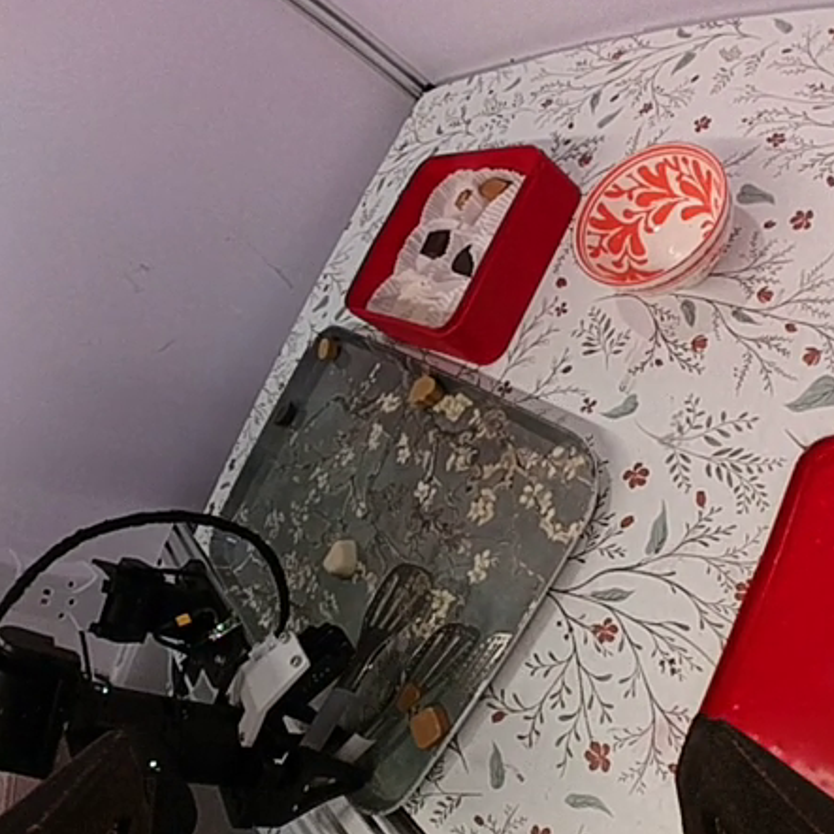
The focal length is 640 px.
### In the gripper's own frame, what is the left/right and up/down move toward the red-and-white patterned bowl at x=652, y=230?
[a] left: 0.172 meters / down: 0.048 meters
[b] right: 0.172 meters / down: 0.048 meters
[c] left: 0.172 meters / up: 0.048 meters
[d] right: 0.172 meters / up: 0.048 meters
d

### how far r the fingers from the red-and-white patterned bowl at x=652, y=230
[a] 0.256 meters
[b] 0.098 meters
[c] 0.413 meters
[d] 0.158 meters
c

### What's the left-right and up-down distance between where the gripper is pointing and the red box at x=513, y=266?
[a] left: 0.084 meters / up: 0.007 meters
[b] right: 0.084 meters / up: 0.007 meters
b

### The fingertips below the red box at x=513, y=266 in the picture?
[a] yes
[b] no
a

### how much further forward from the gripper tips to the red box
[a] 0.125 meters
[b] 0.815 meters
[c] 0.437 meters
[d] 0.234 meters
c

